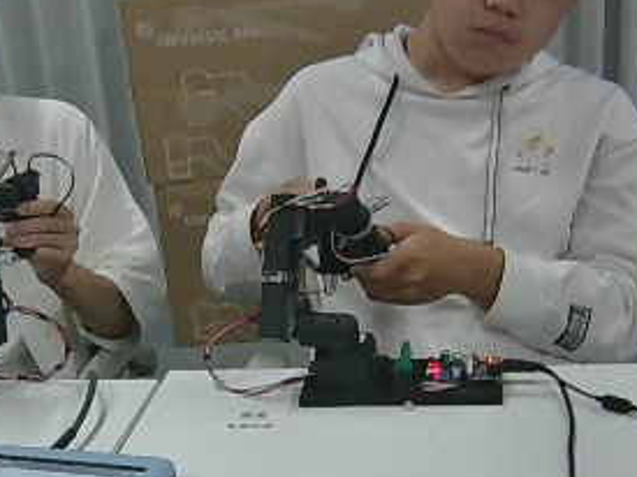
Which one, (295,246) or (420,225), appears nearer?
(295,246)

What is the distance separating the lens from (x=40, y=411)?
3.559 ft

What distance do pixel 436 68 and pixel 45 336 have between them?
606 millimetres

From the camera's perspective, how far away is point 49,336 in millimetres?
1303

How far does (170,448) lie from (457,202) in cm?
55.7

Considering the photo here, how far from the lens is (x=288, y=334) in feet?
3.468

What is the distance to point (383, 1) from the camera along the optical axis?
280.4 centimetres

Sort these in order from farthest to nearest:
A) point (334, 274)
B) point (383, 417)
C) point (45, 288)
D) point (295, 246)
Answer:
point (45, 288)
point (334, 274)
point (295, 246)
point (383, 417)

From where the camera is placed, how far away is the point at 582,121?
1389mm

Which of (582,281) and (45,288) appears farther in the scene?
(45,288)

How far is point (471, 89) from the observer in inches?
55.36

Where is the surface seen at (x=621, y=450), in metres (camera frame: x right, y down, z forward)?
(0.262, 0.183, 0.930)

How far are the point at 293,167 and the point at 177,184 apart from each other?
4.863ft

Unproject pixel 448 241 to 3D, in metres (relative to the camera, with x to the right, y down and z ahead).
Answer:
(0.150, 0.005, 1.262)

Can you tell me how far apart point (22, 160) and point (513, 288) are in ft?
2.281

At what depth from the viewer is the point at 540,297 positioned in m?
1.275

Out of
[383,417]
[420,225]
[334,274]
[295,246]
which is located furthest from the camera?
[420,225]

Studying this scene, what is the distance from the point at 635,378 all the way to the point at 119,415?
511mm

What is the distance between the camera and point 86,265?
4.845 ft

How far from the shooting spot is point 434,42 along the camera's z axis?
1432 mm

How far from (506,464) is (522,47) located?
61.4cm

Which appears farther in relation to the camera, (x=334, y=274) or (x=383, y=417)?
(x=334, y=274)

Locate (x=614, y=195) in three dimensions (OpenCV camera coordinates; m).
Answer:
(0.370, -0.052, 1.383)
